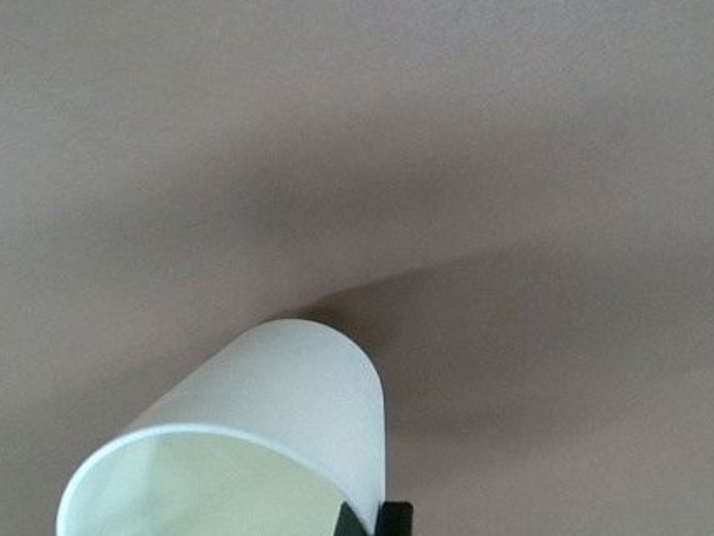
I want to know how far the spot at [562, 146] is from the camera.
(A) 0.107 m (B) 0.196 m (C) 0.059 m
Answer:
(B) 0.196 m
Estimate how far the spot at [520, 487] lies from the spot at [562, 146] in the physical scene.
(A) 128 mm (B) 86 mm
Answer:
(A) 128 mm
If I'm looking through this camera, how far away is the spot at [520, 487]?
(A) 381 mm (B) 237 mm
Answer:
(B) 237 mm
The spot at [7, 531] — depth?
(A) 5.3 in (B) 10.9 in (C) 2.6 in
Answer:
(B) 10.9 in
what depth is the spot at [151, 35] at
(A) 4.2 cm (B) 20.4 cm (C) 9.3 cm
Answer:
(B) 20.4 cm
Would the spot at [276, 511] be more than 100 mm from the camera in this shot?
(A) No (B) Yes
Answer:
(B) Yes
